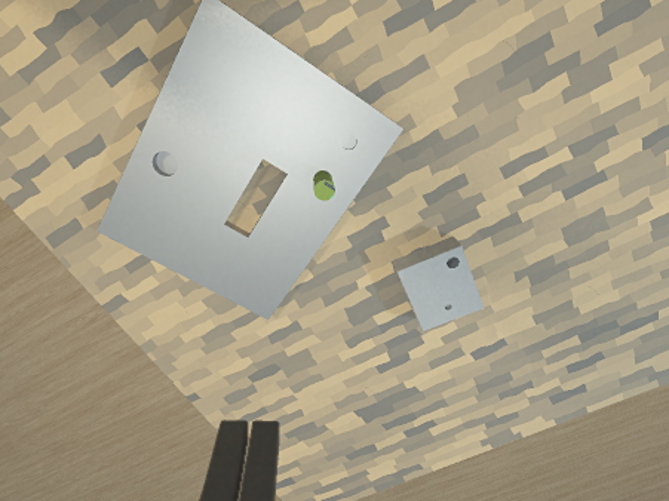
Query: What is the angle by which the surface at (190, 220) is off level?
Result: 0°.
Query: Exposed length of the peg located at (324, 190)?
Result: 3.1 centimeters.
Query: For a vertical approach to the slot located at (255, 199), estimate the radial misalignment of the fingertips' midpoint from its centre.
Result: 2.6 centimeters.
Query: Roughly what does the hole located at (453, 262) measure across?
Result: 1.0 centimeters.
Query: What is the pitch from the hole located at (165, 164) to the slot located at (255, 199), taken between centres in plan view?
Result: 7.3 centimeters.
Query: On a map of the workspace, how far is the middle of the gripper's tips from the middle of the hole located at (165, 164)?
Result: 9.7 centimeters.
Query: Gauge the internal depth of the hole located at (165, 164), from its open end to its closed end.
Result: 0.8 centimeters.
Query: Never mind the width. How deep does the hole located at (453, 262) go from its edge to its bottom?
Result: 1.4 centimeters.
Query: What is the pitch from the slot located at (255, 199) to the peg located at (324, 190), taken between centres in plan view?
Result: 5.6 centimeters.
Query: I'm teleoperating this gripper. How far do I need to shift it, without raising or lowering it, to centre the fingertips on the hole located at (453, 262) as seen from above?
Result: 14.4 centimeters.
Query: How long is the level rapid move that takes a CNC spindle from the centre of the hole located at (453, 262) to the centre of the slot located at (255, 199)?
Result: 16.8 centimeters.
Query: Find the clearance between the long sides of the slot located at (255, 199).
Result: 2.2 centimeters.
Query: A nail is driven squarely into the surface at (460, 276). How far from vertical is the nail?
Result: 0°.
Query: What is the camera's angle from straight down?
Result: 25°.
